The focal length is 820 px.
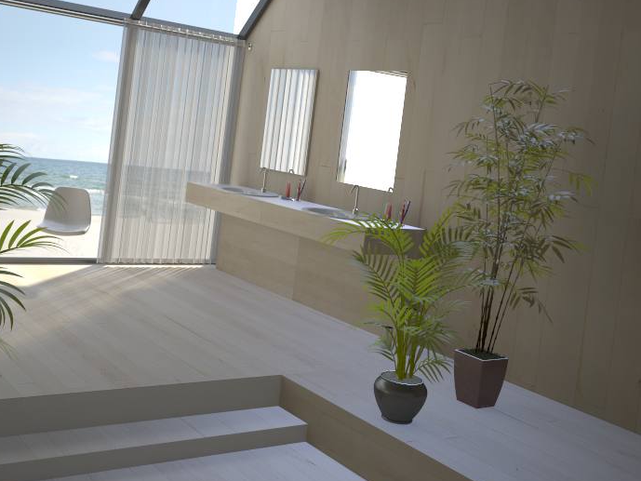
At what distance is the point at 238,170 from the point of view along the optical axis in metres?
7.52

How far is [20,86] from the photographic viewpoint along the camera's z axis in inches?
626

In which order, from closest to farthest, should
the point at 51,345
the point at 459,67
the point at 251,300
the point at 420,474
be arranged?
the point at 420,474 < the point at 51,345 < the point at 459,67 < the point at 251,300

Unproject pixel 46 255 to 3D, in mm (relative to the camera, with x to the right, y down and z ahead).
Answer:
(-5605, 314, 16724)

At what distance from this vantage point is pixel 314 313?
6.26 metres

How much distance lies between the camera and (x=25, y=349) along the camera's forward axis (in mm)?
4420

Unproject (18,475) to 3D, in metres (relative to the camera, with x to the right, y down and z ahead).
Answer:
(-1.26, 0.98, 3.49)

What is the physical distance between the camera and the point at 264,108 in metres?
7.21

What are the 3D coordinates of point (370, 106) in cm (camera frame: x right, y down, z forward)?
(38, -100, 611)

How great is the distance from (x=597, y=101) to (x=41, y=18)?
13.8 meters

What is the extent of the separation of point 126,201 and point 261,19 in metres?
2.03

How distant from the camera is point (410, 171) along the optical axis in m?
5.77

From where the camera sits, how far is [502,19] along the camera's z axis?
5131 millimetres

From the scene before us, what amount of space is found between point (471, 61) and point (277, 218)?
1.80 m

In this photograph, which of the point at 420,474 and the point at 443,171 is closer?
the point at 420,474

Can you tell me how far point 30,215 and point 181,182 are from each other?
1033 cm

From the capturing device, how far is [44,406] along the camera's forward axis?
3.79 metres

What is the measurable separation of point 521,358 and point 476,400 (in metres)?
0.67

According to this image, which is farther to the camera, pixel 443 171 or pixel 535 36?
pixel 443 171

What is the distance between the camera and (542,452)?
399 cm

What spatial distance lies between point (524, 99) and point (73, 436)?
2.73 m

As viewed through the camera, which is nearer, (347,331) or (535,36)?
(535,36)

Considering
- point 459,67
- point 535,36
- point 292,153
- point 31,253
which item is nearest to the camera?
point 535,36
